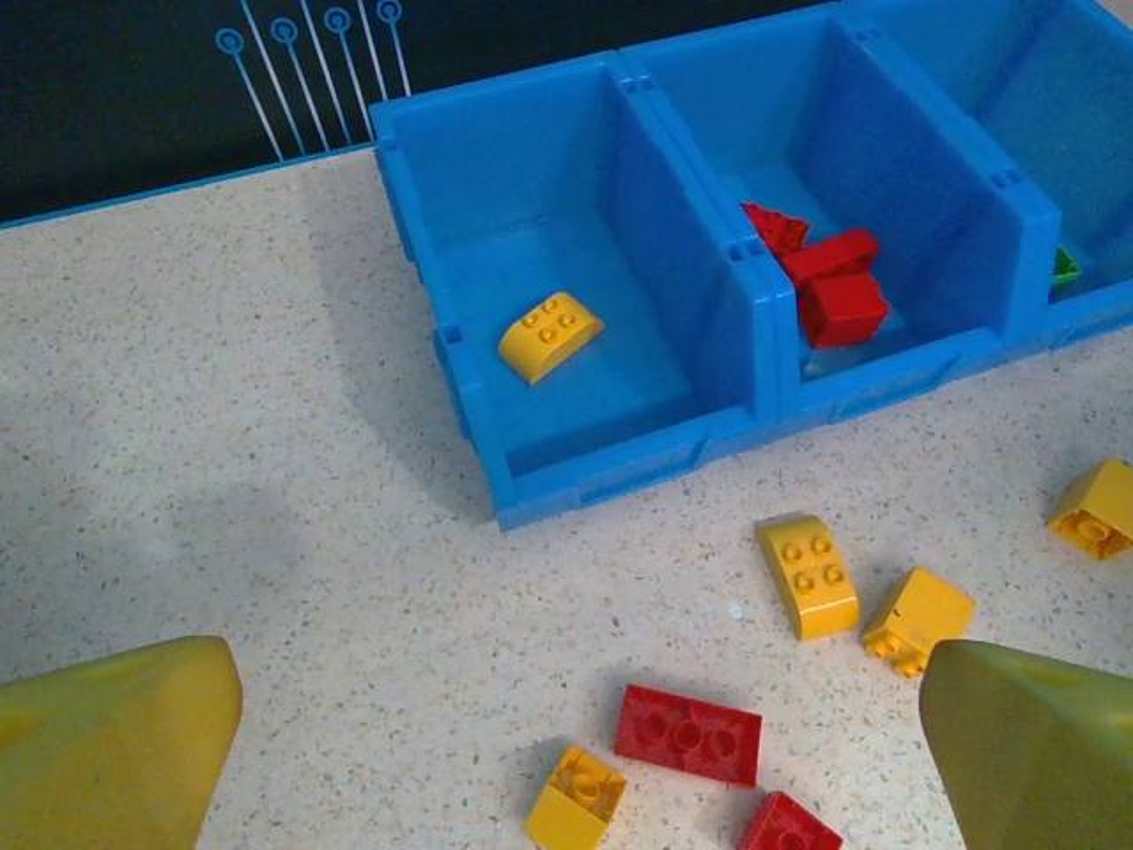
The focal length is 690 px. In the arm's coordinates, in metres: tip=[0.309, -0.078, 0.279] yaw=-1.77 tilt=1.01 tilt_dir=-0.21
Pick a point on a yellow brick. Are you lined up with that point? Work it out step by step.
Yellow brick: at (923, 611)
Where the gripper would land if it went straight down: (567, 784)
Offset right in the image ≈ 0.170 m
Offset up in the image ≈ 0.075 m
Image right, in the arm's axes = (cos(yaw), sin(yaw)) = (cos(-1.77), sin(-1.77)) = (-0.198, -0.980)
Image up, in the arm's axes = (-sin(yaw), cos(yaw)) = (0.980, -0.198)
Move = offset right × image right + offset up × image up = 0.170 × (-0.198, -0.980) + 0.075 × (0.980, -0.198) = (0.040, -0.181) m
Goal = tip + move = (0.309, -0.078) + (0.040, -0.181) = (0.349, -0.259) m
Distance to move = √(0.040² + (-0.181)²) = 0.185 m
Lined up (within 0.02 m)? 0.185 ≥ 0.02, so no
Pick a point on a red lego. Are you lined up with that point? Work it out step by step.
Red lego: at (666, 730)
Where the gripper would land if it went straight down: (567, 784)
Offset right in the image ≈ 0.044 m
Offset up in the image ≈ 0.022 m
Image right, in the arm's axes = (cos(yaw), sin(yaw)) = (cos(-1.77), sin(-1.77)) = (-0.198, -0.980)
Image up, in the arm's axes = (-sin(yaw), cos(yaw)) = (0.980, -0.198)
Move = offset right × image right + offset up × image up = 0.044 × (-0.198, -0.980) + 0.022 × (0.980, -0.198) = (0.013, -0.047) m
Goal = tip + move = (0.309, -0.078) + (0.013, -0.047) = (0.322, -0.125) m
Distance to move = √(0.013² + (-0.047)²) = 0.049 m
Lined up (within 0.02 m)? 0.049 ≥ 0.02, so no
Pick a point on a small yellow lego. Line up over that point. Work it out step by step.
Small yellow lego: at (804, 562)
Where the gripper would land if it went straight down: (567, 784)
Offset right in the image ≈ 0.121 m
Offset up in the image ≈ 0.104 m
Image right, in the arm's axes = (cos(yaw), sin(yaw)) = (cos(-1.77), sin(-1.77)) = (-0.198, -0.980)
Image up, in the arm's axes = (-sin(yaw), cos(yaw)) = (0.980, -0.198)
Move = offset right × image right + offset up × image up = 0.121 × (-0.198, -0.980) + 0.104 × (0.980, -0.198) = (0.078, -0.139) m
Goal = tip + move = (0.309, -0.078) + (0.078, -0.139) = (0.387, -0.217) m
Distance to move = √(0.078² + (-0.139)²) = 0.159 m
Already lined up (within 0.02 m)? 0.159 ≥ 0.02, so no
